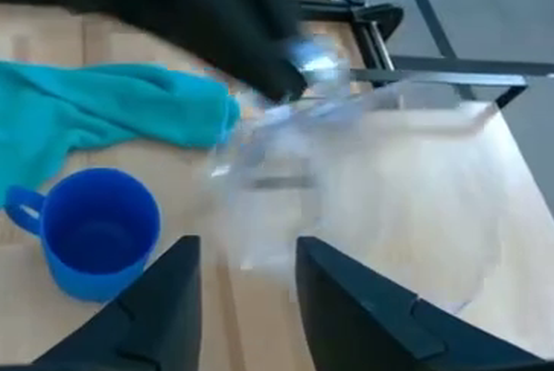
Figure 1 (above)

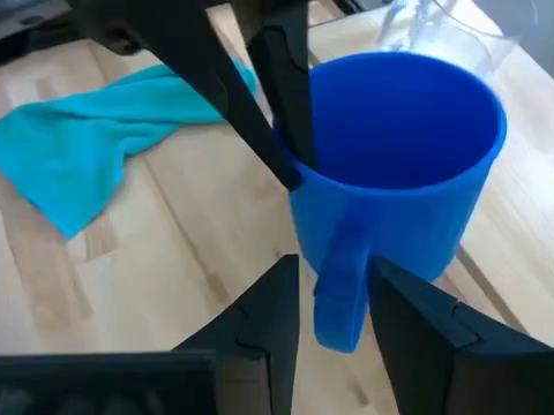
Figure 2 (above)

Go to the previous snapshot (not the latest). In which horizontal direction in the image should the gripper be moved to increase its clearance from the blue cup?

right

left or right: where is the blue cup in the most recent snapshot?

right

